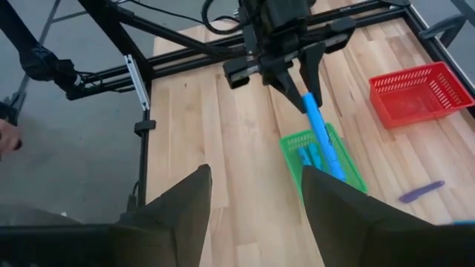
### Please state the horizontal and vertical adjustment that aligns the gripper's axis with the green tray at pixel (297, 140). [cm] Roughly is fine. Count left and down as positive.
(-12, 13)

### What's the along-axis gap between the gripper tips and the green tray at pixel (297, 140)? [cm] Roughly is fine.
37

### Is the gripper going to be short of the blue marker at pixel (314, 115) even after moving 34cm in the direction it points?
no

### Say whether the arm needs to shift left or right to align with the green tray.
right

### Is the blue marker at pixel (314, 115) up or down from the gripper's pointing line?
down

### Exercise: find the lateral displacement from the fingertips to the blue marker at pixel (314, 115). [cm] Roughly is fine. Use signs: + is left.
-9

